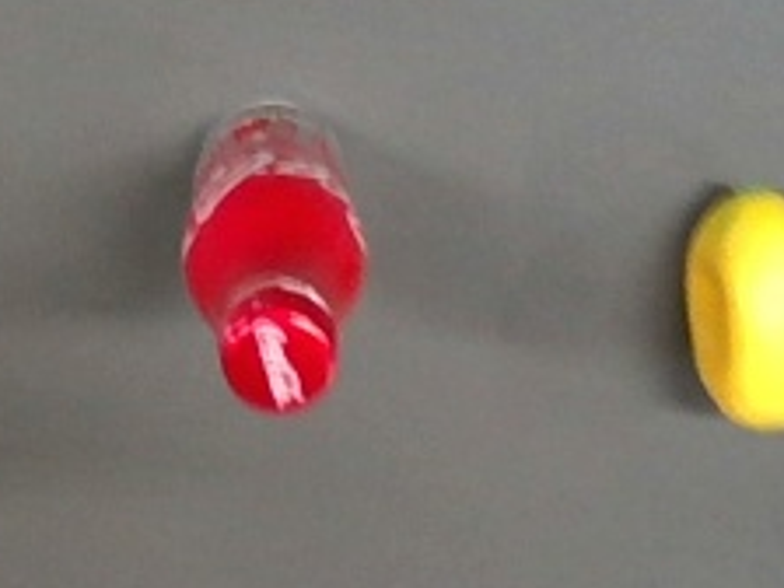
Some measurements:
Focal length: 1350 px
Question: Which side of the bottle at 271,250 do I nudge, left or right, so it ends up farther from the middle of the image?
Answer: right

Question: If someone blew on the bottle at 271,250 from the side facing the middle of the photo, which way would it drift in the image, left or right?
Answer: left

